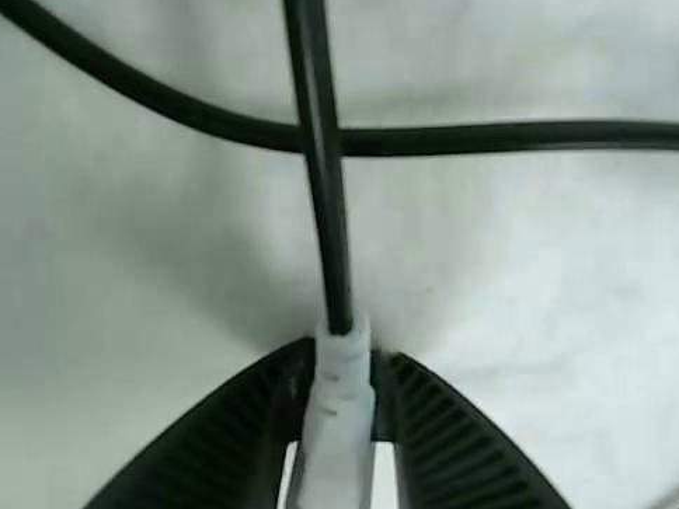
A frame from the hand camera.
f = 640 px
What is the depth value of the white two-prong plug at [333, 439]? It's 110 mm away.
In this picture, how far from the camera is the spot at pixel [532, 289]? Depth: 113 mm.
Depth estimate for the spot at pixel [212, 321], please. Close to 120 mm.
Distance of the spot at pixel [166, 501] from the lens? Close to 85 mm.
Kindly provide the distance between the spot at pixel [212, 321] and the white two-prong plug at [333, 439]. Around 31 mm, point to point.
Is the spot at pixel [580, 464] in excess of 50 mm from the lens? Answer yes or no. yes
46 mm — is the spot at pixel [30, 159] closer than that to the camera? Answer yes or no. no
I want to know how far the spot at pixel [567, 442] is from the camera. The depth is 130 mm.
